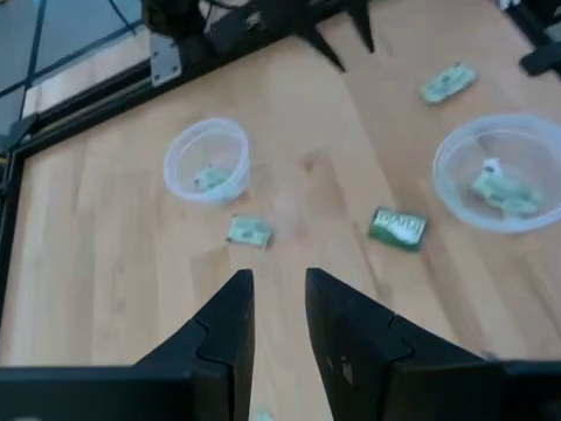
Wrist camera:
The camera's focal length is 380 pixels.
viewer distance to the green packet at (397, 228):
14 inches
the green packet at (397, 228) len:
2 inches
